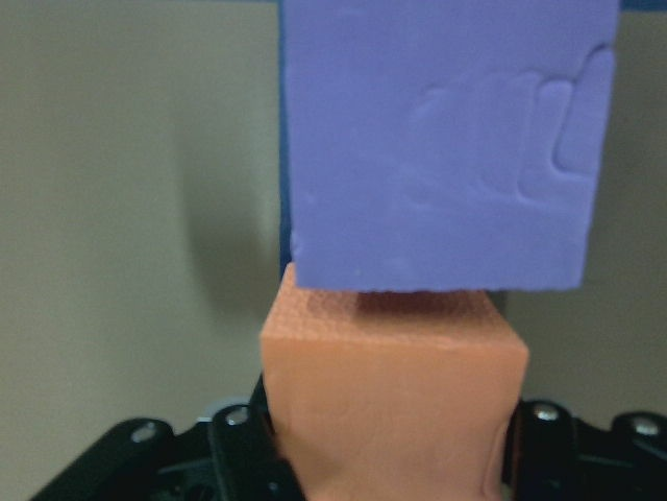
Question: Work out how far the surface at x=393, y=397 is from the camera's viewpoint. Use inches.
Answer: Approx. 4.2 inches.

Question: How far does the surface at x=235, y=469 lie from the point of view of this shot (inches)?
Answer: Approx. 3.6 inches.

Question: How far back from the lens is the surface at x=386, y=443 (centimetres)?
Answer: Approx. 11.2 centimetres.

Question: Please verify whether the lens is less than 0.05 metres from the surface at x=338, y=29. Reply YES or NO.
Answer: NO.

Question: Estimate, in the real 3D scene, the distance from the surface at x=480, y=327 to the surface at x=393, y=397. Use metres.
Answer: Approx. 0.025 metres.

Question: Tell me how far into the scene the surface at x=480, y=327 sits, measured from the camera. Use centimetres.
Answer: Approx. 10.9 centimetres.

